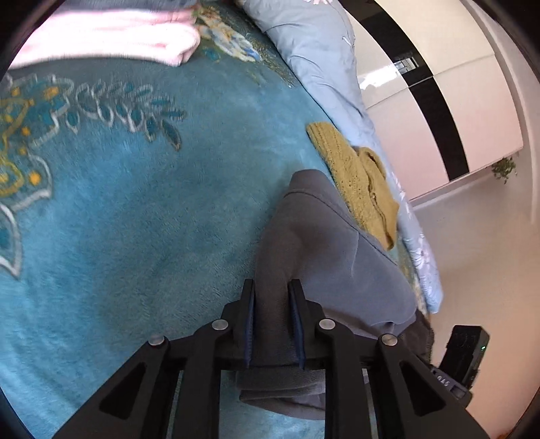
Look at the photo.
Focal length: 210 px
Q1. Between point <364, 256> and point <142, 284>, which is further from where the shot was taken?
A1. My answer is point <364, 256>.

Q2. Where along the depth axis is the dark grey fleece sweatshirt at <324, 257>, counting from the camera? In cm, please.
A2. Roughly 13.7 cm from the viewpoint.

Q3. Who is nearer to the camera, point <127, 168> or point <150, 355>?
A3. Point <150, 355>, I think.

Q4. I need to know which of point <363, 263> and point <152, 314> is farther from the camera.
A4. Point <363, 263> is further.

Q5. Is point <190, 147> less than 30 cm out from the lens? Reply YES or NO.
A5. YES

